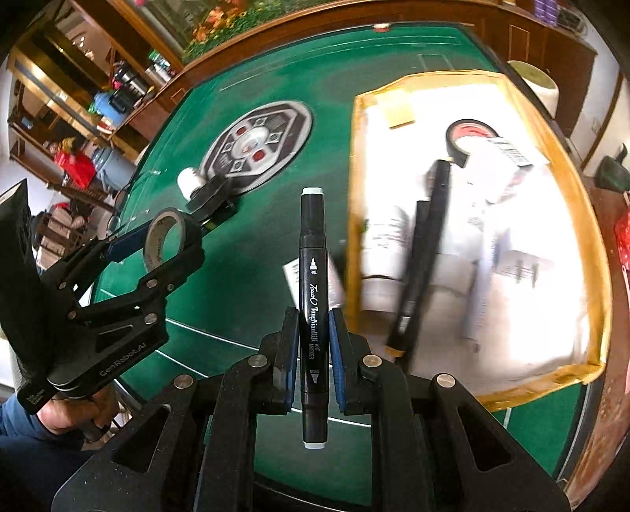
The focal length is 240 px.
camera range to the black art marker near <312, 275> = 12 centimetres
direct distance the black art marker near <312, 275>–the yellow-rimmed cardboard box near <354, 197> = 9 centimetres
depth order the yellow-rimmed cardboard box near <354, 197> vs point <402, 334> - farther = The yellow-rimmed cardboard box near <354, 197>
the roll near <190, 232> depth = 16 centimetres
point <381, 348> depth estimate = 16 centimetres
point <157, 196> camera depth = 38 centimetres
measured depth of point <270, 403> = 7 centimetres
